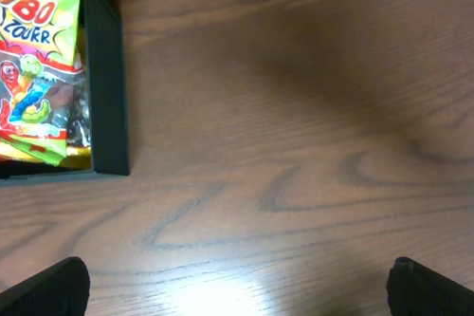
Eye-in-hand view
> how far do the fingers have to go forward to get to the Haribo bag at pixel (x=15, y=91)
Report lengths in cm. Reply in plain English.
The gripper's remaining advance to be level with the Haribo bag at pixel (x=15, y=91) is 19.5cm.
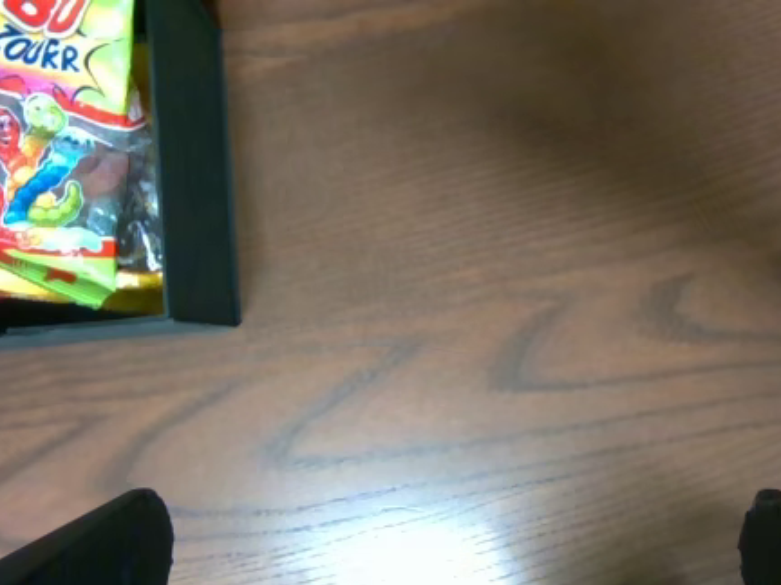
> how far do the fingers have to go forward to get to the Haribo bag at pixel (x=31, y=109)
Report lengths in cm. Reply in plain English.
The gripper's remaining advance to be level with the Haribo bag at pixel (x=31, y=109) is 20.7cm.
